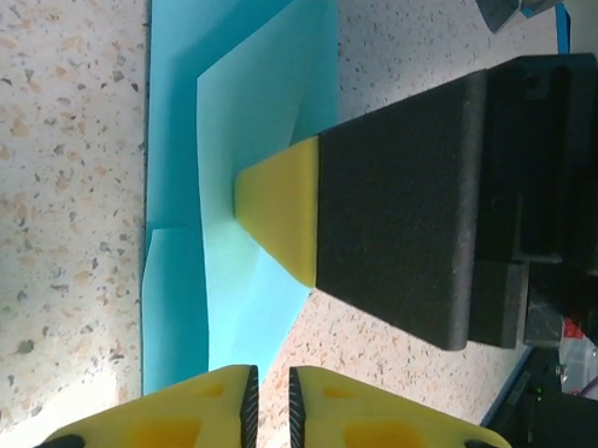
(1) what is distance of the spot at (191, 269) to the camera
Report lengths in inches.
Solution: Looks like 5.6 inches.
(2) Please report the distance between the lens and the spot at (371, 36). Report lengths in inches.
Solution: Depth: 8.8 inches.
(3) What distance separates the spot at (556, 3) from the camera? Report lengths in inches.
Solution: Its depth is about 5.2 inches.
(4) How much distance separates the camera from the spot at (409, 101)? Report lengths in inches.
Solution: Approximately 3.9 inches.
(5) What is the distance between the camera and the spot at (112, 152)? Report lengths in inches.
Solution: Roughly 4.9 inches from the viewpoint.
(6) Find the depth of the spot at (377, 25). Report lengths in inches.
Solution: It's roughly 8.9 inches from the lens.
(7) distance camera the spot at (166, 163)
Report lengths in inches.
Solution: 5.4 inches from the camera.
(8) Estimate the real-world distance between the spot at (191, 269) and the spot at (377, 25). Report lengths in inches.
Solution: Somewhere around 6.1 inches.
